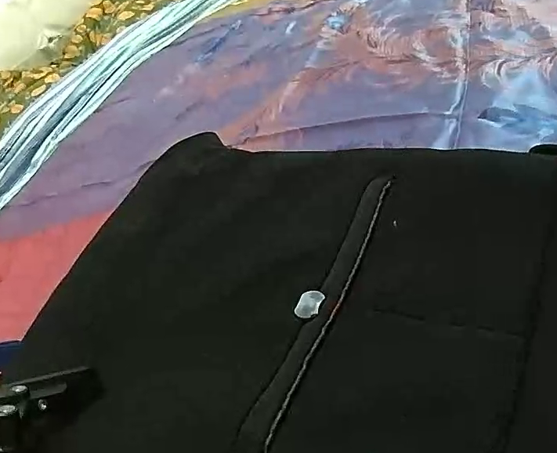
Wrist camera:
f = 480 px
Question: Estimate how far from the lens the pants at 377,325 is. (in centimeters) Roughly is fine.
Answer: That's 16 centimeters.

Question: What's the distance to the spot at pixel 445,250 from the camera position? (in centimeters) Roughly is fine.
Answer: Around 16 centimeters.

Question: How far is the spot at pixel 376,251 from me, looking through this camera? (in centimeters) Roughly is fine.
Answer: The camera is 18 centimeters from the spot at pixel 376,251.

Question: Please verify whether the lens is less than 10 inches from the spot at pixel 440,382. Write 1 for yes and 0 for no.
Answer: 1

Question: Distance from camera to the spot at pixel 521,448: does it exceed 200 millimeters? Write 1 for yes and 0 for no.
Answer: 0

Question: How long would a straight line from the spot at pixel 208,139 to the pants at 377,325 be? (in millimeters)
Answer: The distance is about 229 millimeters.

